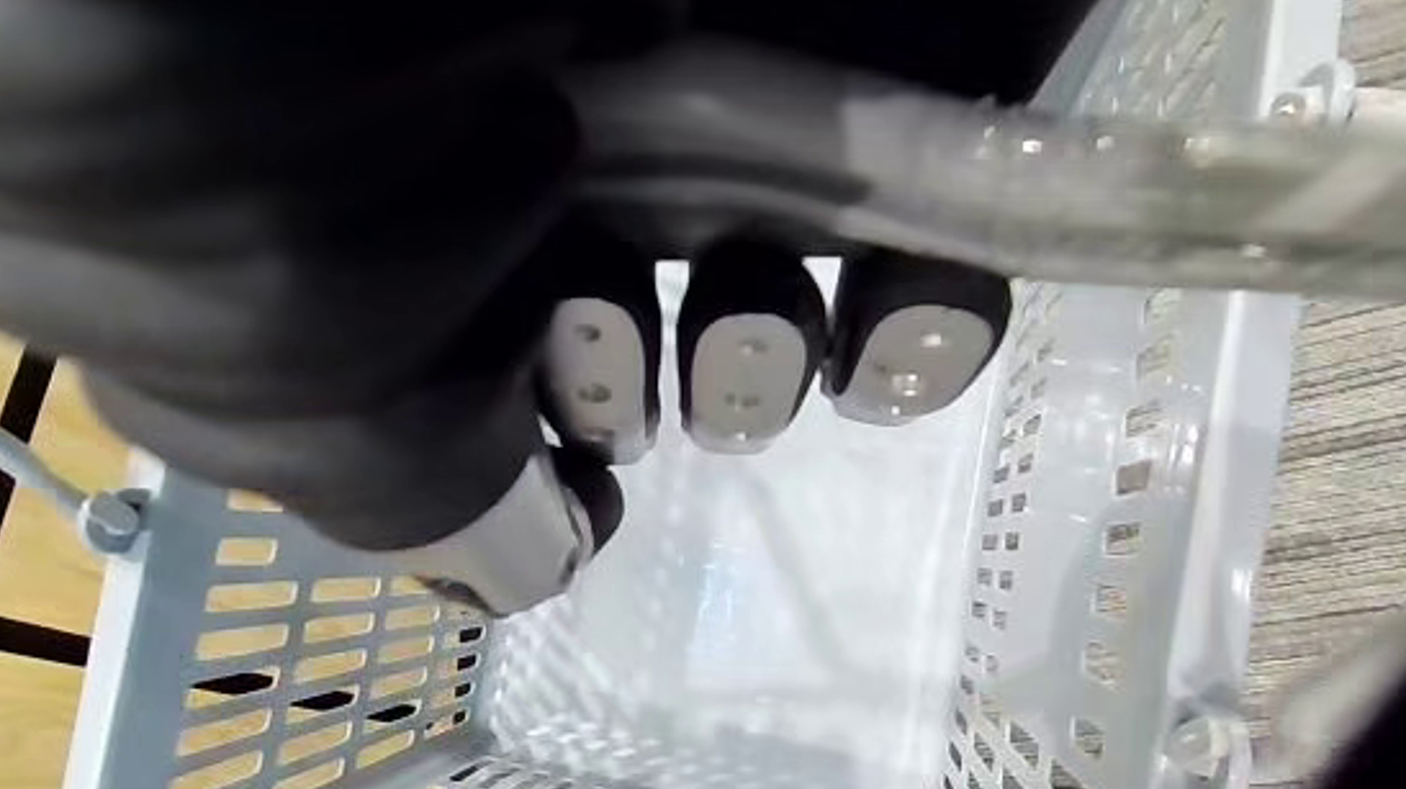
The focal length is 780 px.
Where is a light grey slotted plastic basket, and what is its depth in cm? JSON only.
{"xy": [818, 787], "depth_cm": 32.4}
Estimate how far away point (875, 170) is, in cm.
6.2
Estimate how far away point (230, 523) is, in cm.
23.6
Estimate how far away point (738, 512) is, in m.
0.346
